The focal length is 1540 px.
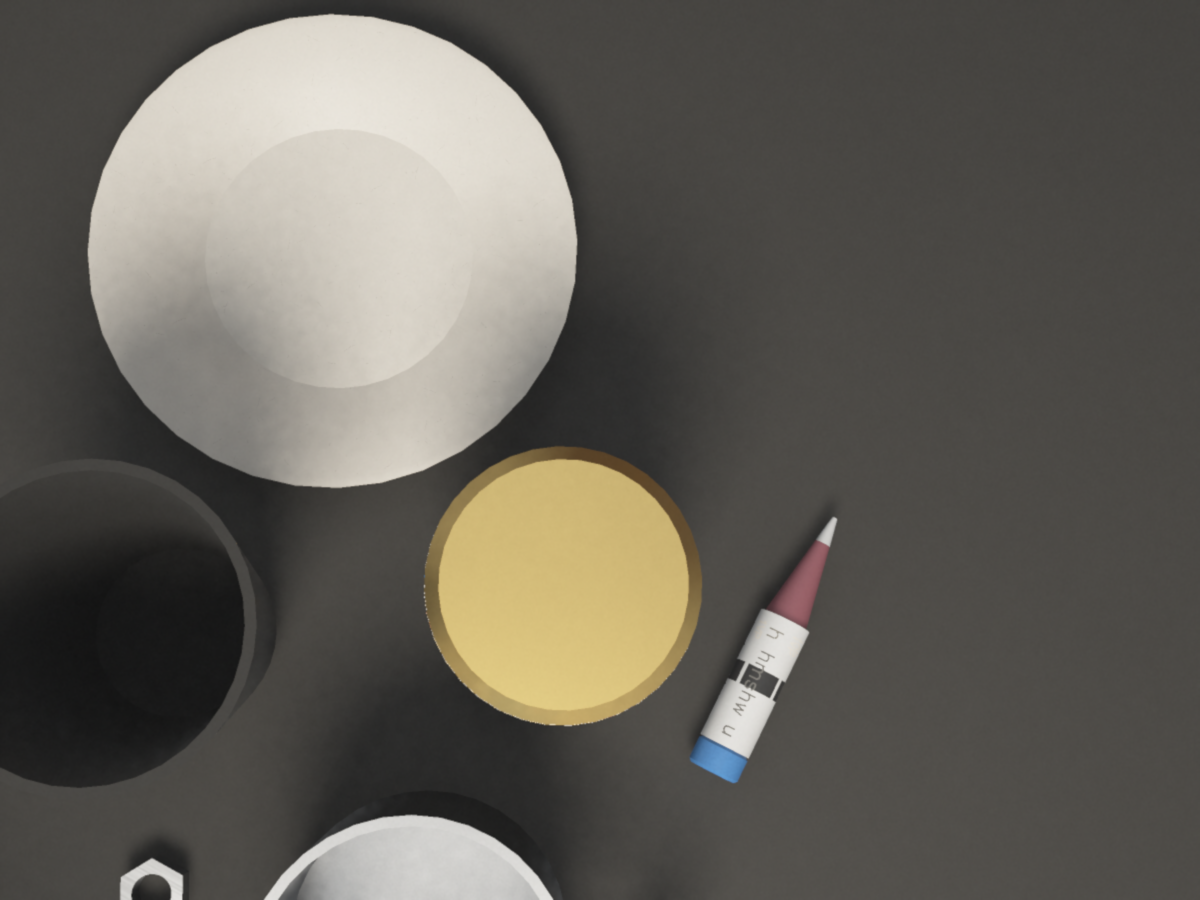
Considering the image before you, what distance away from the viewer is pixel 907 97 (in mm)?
542

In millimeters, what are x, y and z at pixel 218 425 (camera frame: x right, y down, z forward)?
(-124, -8, 500)

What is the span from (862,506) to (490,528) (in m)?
0.166

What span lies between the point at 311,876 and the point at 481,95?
0.263m

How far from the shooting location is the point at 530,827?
50.3 centimetres

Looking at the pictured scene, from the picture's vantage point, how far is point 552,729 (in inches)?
19.99

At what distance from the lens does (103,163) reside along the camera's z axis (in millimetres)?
525

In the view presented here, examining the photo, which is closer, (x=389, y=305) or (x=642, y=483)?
(x=642, y=483)

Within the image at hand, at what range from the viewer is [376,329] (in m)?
0.518

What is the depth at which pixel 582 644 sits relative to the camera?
40.3cm

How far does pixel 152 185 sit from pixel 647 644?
239mm

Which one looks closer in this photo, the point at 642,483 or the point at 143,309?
the point at 642,483

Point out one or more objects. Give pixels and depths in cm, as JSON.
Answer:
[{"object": "can", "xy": [563, 585], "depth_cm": 40.4}]

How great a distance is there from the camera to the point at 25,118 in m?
0.526

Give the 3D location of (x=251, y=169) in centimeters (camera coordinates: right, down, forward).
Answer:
(-11.9, -9.6, 52.3)

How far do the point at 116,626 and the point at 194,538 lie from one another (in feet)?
0.154

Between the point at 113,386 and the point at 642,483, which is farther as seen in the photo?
the point at 113,386

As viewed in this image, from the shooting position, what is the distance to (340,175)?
52.4 cm
